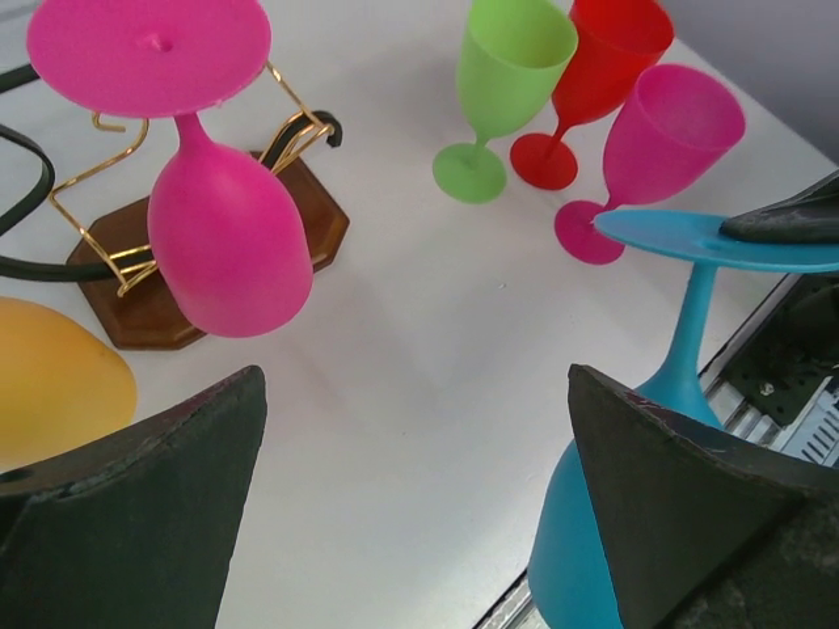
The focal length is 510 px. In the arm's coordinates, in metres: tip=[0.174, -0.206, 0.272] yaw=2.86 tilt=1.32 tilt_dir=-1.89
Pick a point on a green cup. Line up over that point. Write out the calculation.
Green cup: pixel (519, 42)
Spot straight below the gripper: (367, 486)
Offset right in the picture ≈ 0.100 m
Offset up in the picture ≈ 0.324 m
Picture right, in the arm's axes = (cos(yaw), sin(yaw)) = (cos(2.86), sin(2.86)) = (-0.961, 0.278)
Picture up, in the arm's axes = (-sin(yaw), cos(yaw)) = (-0.278, -0.961)
Move = offset right × picture right + offset up × picture up = 0.100 × (-0.961, 0.278) + 0.324 × (-0.278, -0.961) = (-0.186, -0.284) m
Target = tip + move = (0.174, -0.206) + (-0.186, -0.284) = (-0.012, -0.490) m
Distance to move = √((-0.186)² + (-0.284)²) = 0.339 m
Already lined up (within 0.02 m)? 0.339 ≥ 0.02, so no
